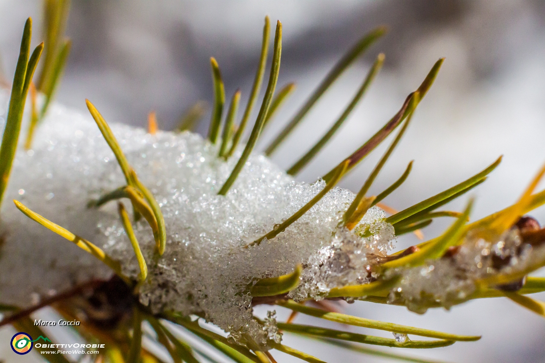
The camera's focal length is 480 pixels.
The longest side of the pine needle at [373, 323] is approximately 3cm.
